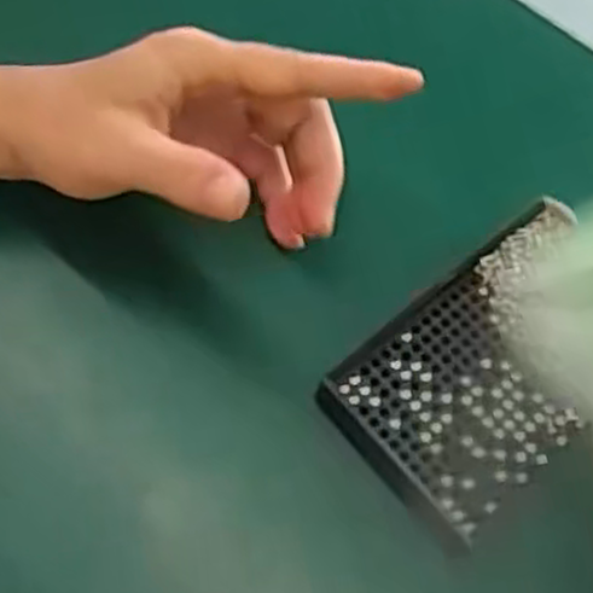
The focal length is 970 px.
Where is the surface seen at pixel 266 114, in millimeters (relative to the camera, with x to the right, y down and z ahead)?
(-13, -77, 400)

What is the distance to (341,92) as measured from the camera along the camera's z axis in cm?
38.7

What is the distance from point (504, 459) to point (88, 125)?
0.695 ft

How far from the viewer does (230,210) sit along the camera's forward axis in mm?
342

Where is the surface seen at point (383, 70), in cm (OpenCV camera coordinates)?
(3.5, -9.1, 38.2)

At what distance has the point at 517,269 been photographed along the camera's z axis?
0.426m

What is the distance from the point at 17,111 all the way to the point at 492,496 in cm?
24.2

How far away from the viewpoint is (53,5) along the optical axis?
561 millimetres

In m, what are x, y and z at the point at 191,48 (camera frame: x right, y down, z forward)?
(-0.042, -0.099, 0.378)

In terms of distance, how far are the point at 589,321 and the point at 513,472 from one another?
142mm

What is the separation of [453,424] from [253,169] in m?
0.145

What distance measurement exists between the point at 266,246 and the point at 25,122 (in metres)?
0.128

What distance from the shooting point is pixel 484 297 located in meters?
0.428

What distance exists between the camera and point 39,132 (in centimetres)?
37.3

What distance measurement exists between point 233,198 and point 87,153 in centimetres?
6.5

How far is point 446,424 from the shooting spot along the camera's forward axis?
1.325 ft

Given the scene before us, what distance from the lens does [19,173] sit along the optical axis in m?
0.406

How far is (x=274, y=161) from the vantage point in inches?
17.44
